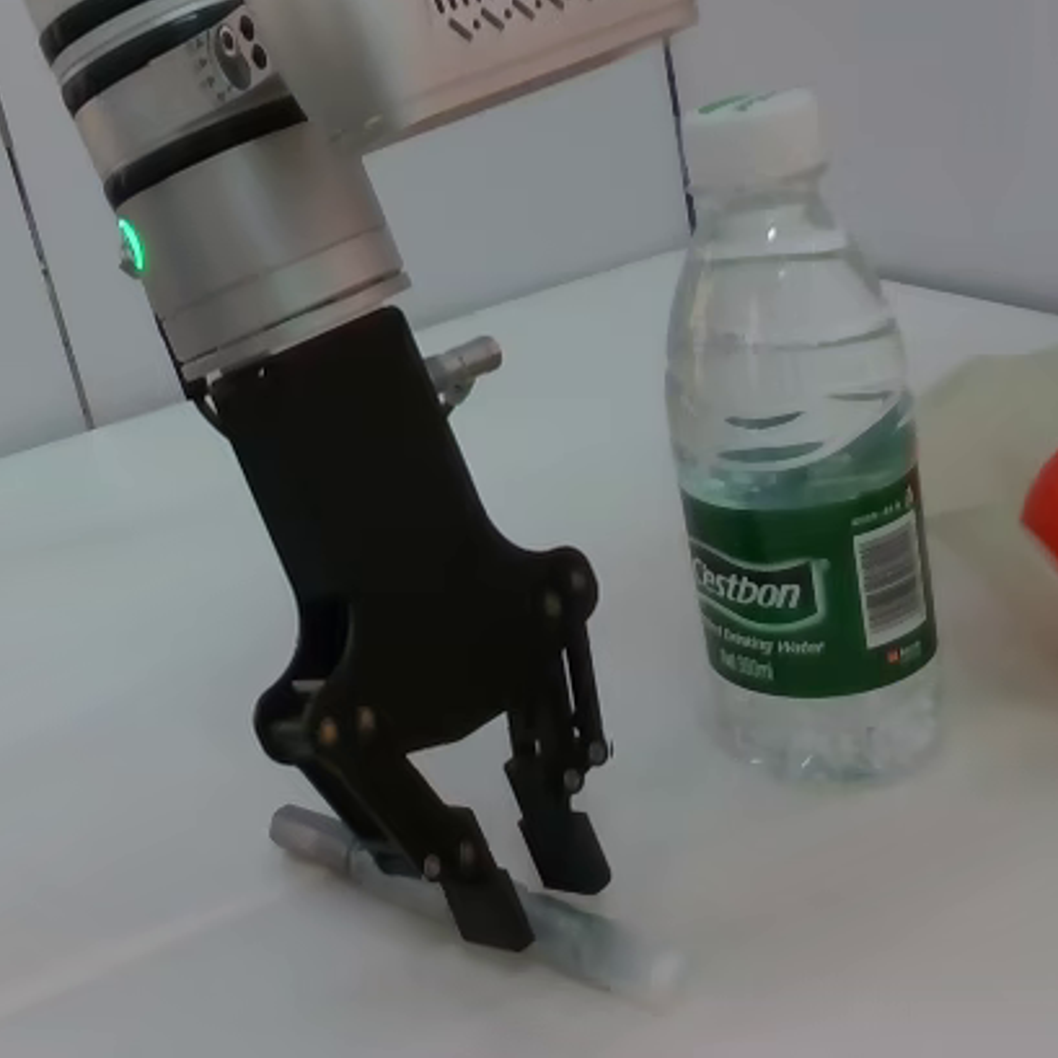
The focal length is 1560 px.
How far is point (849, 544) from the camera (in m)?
0.384
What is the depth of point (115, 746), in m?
0.527
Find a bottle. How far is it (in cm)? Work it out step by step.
Pixel: (787, 399)
Edge pixels: (753, 96), (833, 776)
Apparent size = √((833 - 753)² + (776 - 96)²) = 685 px
Physical size ≈ 17.5 cm
Distance from the camera = focal length × physical size / apparent size = 1560 × 17.5 / 685 = 39.9 cm
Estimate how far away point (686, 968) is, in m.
0.360
